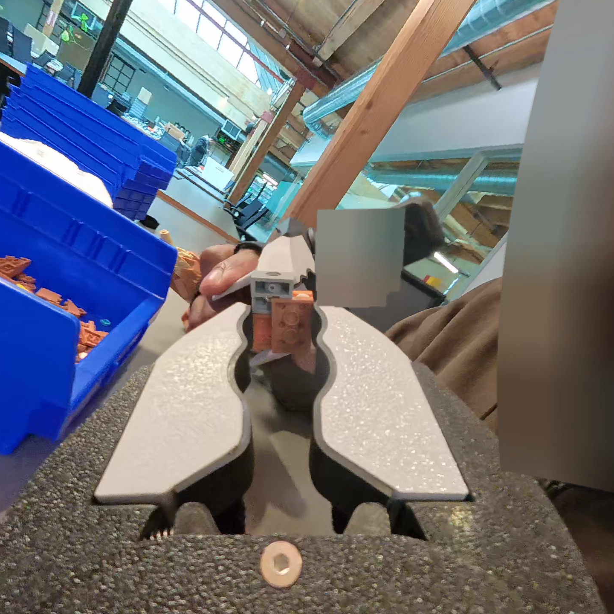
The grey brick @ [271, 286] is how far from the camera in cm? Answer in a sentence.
The image puts the grey brick @ [271, 286] at a depth of 13.1 centimetres.
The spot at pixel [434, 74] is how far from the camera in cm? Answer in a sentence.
The image puts the spot at pixel [434, 74] at a depth of 455.9 centimetres.
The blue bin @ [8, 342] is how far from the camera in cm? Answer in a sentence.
The image puts the blue bin @ [8, 342] at a depth of 14.7 centimetres.
